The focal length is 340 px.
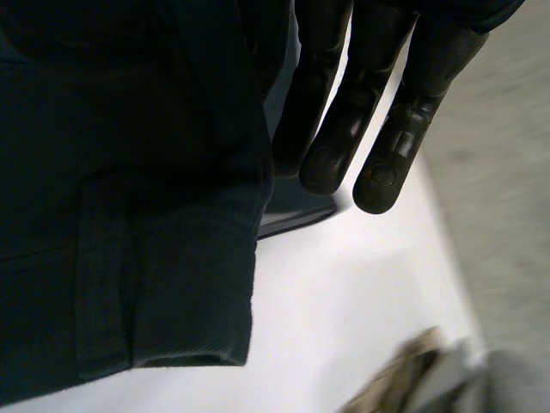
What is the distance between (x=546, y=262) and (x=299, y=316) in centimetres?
51.5

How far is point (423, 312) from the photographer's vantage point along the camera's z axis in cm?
40.0

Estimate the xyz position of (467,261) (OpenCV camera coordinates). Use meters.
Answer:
(0.342, 0.100, 0.587)

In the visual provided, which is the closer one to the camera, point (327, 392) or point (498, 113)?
point (327, 392)

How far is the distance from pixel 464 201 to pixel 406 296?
326 mm

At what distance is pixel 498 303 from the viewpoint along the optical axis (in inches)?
23.50

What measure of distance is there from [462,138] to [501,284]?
10.53 inches

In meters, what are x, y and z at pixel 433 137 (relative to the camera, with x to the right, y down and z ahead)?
(0.305, -0.125, 0.636)

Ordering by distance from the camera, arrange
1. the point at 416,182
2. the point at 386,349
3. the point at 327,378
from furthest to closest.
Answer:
the point at 416,182
the point at 386,349
the point at 327,378

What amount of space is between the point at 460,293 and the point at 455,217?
15.3 centimetres

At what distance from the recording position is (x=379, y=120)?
0.46m

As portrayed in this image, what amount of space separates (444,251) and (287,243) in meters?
0.35

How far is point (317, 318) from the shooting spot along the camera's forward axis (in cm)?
26.7

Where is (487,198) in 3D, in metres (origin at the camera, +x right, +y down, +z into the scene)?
(0.378, -0.009, 0.590)

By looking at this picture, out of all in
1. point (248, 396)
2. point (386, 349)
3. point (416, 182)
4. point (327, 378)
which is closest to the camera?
point (248, 396)

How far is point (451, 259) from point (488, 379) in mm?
264

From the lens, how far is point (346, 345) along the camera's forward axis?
0.28 metres

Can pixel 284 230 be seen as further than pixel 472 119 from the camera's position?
No

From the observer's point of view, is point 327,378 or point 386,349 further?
point 386,349

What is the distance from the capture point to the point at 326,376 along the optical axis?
0.26m

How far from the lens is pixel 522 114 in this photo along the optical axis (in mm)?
544

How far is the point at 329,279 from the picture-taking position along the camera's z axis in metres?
0.29

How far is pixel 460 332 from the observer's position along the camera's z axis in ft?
1.54
